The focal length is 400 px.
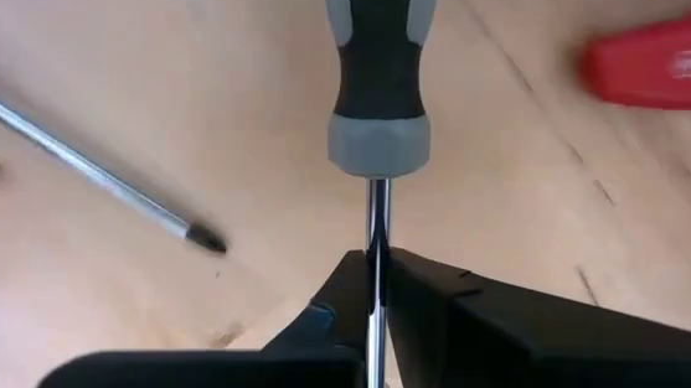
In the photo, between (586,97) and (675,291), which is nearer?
(586,97)

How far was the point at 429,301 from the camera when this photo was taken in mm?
70

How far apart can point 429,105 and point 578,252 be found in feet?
0.231

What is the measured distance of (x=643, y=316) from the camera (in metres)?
0.139

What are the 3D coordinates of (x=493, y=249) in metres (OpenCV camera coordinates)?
(0.048, 0.018, 0.130)

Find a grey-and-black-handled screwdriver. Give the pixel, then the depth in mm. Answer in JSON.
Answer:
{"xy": [375, 72], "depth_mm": 82}

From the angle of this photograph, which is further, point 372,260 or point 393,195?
point 393,195

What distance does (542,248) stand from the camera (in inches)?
5.11

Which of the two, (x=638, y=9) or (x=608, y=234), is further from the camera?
(x=608, y=234)

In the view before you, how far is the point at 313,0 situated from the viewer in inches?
4.13

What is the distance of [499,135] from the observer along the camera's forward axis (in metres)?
0.117

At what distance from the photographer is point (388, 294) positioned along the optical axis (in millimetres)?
99

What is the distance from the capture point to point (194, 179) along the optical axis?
123 mm

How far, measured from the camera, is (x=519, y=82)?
0.366 ft

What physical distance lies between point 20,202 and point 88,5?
6.6cm

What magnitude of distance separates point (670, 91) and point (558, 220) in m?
0.046

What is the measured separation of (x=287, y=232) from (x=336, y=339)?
72mm

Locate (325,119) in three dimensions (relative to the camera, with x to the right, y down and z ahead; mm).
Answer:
(-6, -21, 116)
